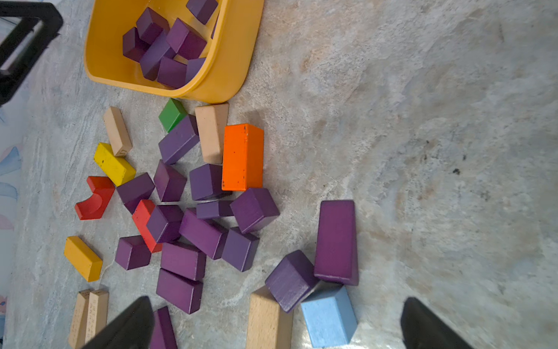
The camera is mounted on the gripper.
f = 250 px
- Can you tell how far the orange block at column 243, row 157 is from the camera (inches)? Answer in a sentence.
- The orange block at column 243, row 157 sits 10.0 inches from the camera.
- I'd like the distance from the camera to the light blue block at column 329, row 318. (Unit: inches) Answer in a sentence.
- Relative to the camera, the light blue block at column 329, row 318 sits at a depth of 8.0 inches.
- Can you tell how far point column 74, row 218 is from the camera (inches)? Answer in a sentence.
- The distance between the lens and point column 74, row 218 is 18.3 inches.
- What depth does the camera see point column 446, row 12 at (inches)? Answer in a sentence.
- Point column 446, row 12 lies at roughly 7.9 inches from the camera.
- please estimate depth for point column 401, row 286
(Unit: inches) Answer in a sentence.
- The image puts point column 401, row 286 at a depth of 8.1 inches.
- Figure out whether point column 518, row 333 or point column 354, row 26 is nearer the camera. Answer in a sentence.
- Weighing point column 354, row 26 against point column 518, row 333 for camera distance, the nearer is point column 518, row 333.
